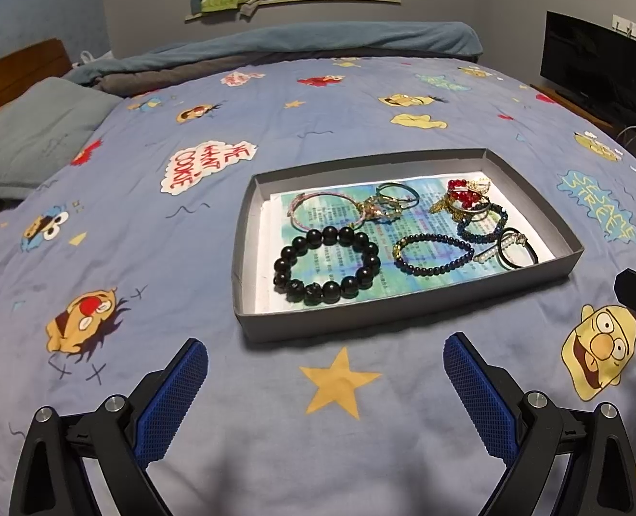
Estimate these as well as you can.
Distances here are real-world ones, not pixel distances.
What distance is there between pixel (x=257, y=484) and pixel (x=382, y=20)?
2.602 m
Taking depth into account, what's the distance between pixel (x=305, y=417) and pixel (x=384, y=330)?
0.082 m
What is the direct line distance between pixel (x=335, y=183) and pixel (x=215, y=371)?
0.236 m
